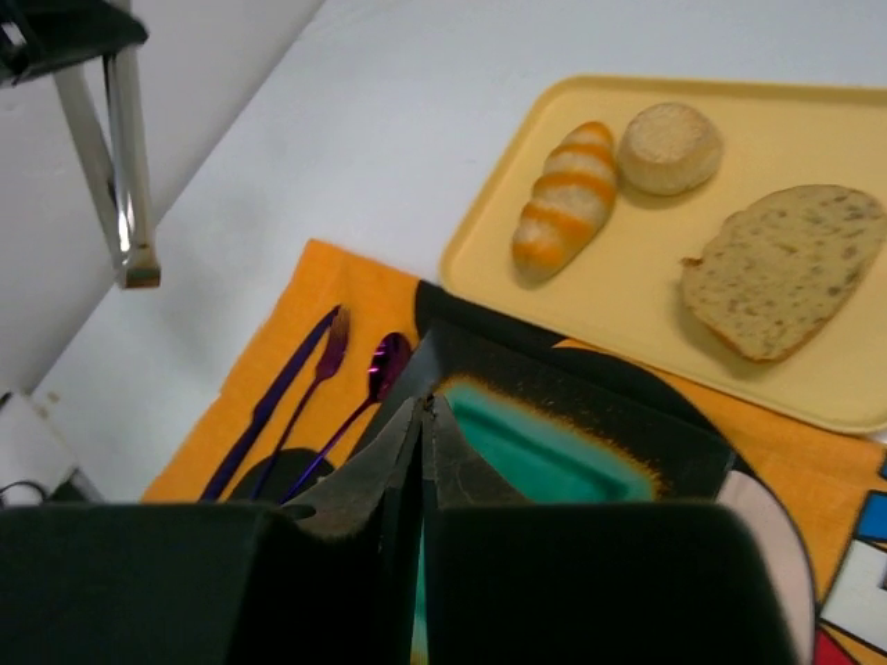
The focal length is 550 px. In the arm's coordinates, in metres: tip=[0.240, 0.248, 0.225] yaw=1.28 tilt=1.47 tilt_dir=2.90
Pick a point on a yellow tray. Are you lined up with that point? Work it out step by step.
Yellow tray: pixel (790, 135)
Spot straight below the gripper: (593, 548)
Offset right in the picture ≈ 0.170 m
Offset up in the picture ≈ 0.235 m
Picture right, in the arm's axes = (cos(yaw), sin(yaw)) = (cos(1.28), sin(1.28)) = (0.287, 0.958)
Picture up, in the arm's axes = (-sin(yaw), cos(yaw)) = (-0.958, 0.287)
Move = offset right × picture right + offset up × picture up = 0.170 × (0.287, 0.958) + 0.235 × (-0.958, 0.287) = (-0.176, 0.230) m
New position = tip + move = (0.240, 0.248) + (-0.176, 0.230) = (0.064, 0.478) m
Distance to move = √((-0.176)² + 0.230²) = 0.290 m
Lined up (within 0.02 m)? 0.290 ≥ 0.02, so no
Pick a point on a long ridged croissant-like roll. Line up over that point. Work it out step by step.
Long ridged croissant-like roll: pixel (568, 208)
Spot straight below the gripper: (593, 548)
Offset right in the picture ≈ 0.025 m, after correcting for the viewing angle (in raw pixels, the point is left of the landing spot)
Offset up in the picture ≈ 0.208 m
Picture right, in the arm's axes = (cos(yaw), sin(yaw)) = (cos(1.28), sin(1.28)) = (0.287, 0.958)
Picture up, in the arm's axes = (-sin(yaw), cos(yaw)) = (-0.958, 0.287)
Move = offset right × picture right + offset up × picture up = 0.025 × (0.287, 0.958) + 0.208 × (-0.958, 0.287) = (-0.192, 0.084) m
New position = tip + move = (0.240, 0.248) + (-0.192, 0.084) = (0.048, 0.332) m
Distance to move = √((-0.192)² + 0.084²) = 0.210 m
Lined up before the move (within 0.02 m)? 0.210 ≥ 0.02, so no
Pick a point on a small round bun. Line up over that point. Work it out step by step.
Small round bun: pixel (670, 153)
Spot straight below the gripper: (593, 548)
Offset right in the picture ≈ 0.095 m
Offset up in the picture ≈ 0.220 m
Picture right, in the arm's axes = (cos(yaw), sin(yaw)) = (cos(1.28), sin(1.28)) = (0.287, 0.958)
Picture up, in the arm's axes = (-sin(yaw), cos(yaw)) = (-0.958, 0.287)
Move = offset right × picture right + offset up × picture up = 0.095 × (0.287, 0.958) + 0.220 × (-0.958, 0.287) = (-0.183, 0.154) m
New position = tip + move = (0.240, 0.248) + (-0.183, 0.154) = (0.057, 0.402) m
Distance to move = √((-0.183)² + 0.154²) = 0.239 m
Lined up before the move (within 0.02 m)? 0.239 ≥ 0.02, so no
